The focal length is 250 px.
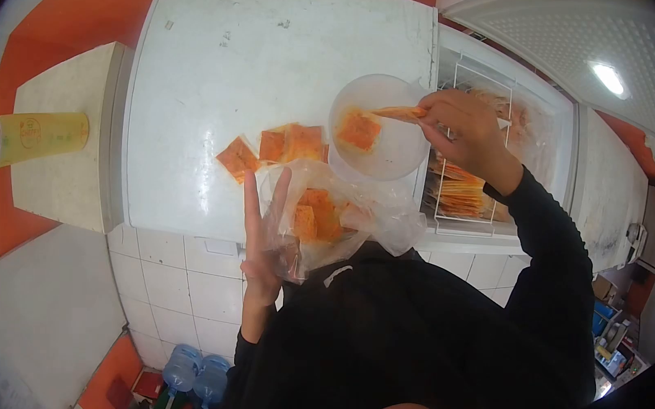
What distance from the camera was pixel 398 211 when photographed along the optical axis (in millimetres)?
445

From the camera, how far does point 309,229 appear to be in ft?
1.588

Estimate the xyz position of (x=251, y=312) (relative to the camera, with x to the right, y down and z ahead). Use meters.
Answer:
(-0.098, 0.138, 0.290)

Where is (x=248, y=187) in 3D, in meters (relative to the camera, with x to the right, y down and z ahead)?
(-0.087, -0.019, 0.268)

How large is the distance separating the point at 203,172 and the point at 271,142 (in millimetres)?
160

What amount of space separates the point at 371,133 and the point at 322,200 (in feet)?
0.543

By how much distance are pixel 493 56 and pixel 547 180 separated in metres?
0.555

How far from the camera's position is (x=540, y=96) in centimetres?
61.0

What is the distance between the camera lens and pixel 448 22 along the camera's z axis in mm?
503

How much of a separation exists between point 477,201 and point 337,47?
0.648 m

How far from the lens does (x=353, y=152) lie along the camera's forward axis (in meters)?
0.490

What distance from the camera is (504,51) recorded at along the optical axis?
0.527m

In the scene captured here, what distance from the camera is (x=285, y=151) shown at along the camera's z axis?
473mm

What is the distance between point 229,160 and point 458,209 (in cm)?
65.9

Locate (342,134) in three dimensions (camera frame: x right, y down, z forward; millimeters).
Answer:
(28, -137, 479)

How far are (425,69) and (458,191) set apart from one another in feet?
1.341

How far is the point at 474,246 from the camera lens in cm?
70.0

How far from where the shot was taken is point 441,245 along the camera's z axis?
682mm
